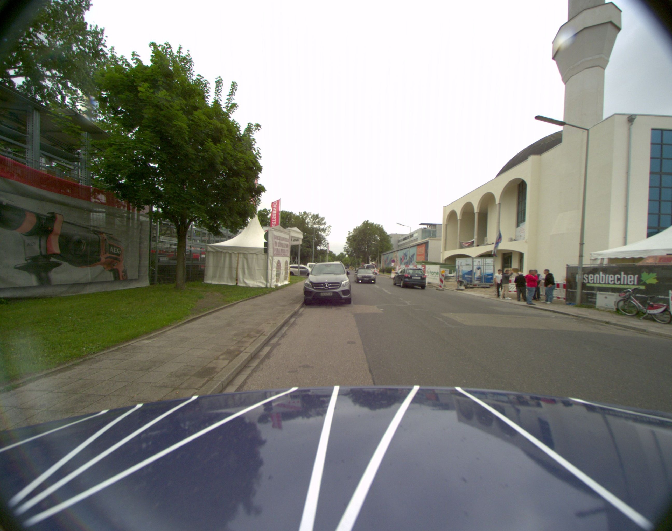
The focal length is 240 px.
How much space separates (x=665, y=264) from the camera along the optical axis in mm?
9991

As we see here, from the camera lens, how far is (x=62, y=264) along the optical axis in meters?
7.59

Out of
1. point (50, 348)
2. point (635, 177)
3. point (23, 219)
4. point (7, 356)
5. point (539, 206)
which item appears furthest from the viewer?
point (539, 206)

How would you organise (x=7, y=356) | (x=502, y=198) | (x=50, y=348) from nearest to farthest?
1. (x=7, y=356)
2. (x=50, y=348)
3. (x=502, y=198)

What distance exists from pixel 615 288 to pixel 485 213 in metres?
31.8

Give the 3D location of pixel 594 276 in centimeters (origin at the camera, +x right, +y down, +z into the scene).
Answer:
(1153, 35, 1059)

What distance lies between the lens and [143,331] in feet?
16.8

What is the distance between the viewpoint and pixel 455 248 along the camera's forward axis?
37.9m

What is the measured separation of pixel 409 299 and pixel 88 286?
12869 millimetres

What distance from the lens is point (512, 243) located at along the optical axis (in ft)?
75.3

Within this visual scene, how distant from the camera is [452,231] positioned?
37824 mm

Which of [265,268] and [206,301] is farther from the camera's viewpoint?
[265,268]

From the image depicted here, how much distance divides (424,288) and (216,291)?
44.8ft

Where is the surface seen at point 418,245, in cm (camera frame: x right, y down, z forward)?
(1746, -481, 5067)

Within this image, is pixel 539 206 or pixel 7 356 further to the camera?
pixel 539 206

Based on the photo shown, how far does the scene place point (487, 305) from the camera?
1117 cm

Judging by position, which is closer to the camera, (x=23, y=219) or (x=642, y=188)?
(x=23, y=219)

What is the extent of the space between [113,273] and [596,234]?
2713cm

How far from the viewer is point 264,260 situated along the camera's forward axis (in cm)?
1378

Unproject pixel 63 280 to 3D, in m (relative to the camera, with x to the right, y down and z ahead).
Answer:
(-8.85, 0.40, 7.63)

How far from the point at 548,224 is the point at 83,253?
28851mm

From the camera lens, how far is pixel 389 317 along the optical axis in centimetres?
761

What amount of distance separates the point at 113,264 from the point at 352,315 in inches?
375
